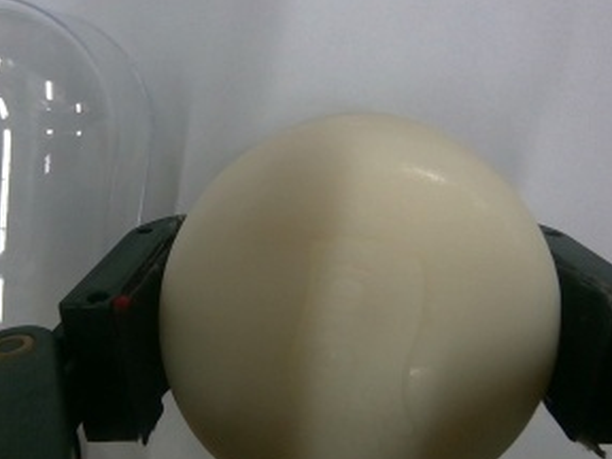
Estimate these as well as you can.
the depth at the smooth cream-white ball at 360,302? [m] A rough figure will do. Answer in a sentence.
From where the picture was taken, the smooth cream-white ball at 360,302 is about 0.07 m away.
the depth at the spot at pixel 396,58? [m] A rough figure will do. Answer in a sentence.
From where the picture was taken, the spot at pixel 396,58 is about 0.10 m away.
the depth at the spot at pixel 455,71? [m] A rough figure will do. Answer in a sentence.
From where the picture was taken, the spot at pixel 455,71 is about 0.10 m away.
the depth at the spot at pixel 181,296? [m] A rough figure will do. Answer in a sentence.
From where the picture was taken, the spot at pixel 181,296 is about 0.07 m away.
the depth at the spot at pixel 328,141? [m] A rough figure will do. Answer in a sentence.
From where the picture was taken, the spot at pixel 328,141 is about 0.07 m away.
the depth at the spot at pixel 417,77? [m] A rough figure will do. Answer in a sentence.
From where the picture was taken, the spot at pixel 417,77 is about 0.11 m away.
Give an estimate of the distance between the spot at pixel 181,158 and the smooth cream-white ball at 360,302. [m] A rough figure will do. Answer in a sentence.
The straight-line distance between the spot at pixel 181,158 and the smooth cream-white ball at 360,302 is 0.06 m.
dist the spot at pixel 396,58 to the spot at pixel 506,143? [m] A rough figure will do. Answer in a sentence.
Measured in 3D, the distance from the spot at pixel 396,58 to the spot at pixel 506,143 is 0.03 m.
